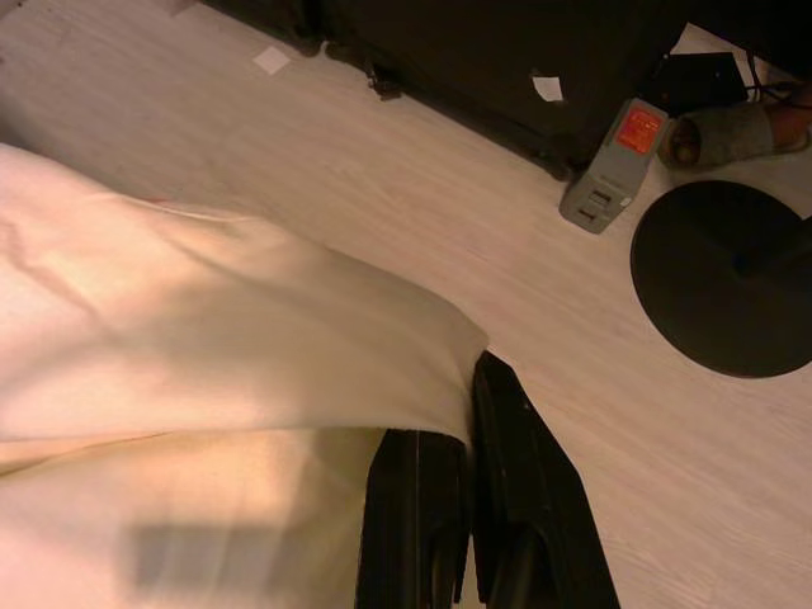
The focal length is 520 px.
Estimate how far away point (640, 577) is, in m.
0.665
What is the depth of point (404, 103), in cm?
87.7
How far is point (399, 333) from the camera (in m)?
0.086
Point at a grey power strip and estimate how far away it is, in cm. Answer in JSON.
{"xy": [612, 165], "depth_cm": 70.5}
